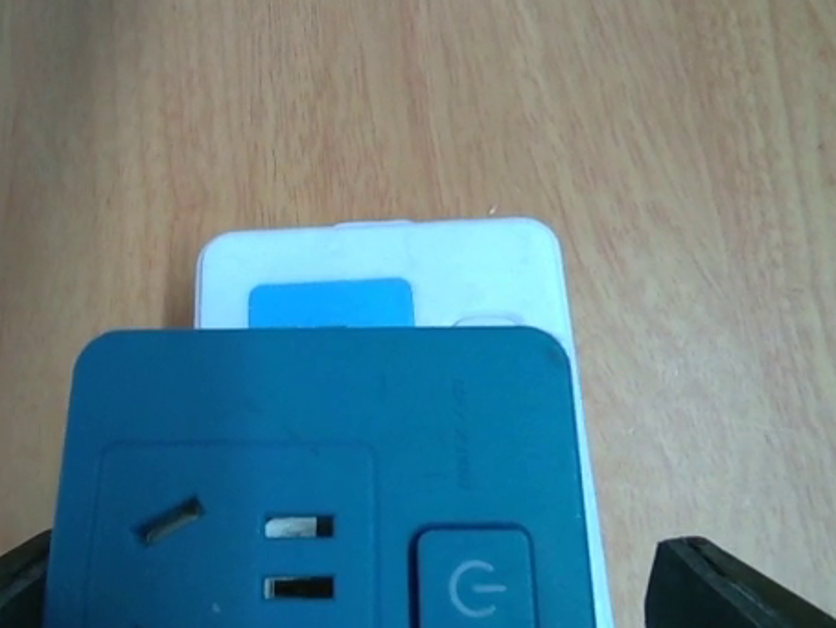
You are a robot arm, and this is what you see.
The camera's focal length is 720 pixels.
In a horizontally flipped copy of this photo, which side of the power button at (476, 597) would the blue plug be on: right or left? Right.
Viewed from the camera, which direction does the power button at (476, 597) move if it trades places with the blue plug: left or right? Left.
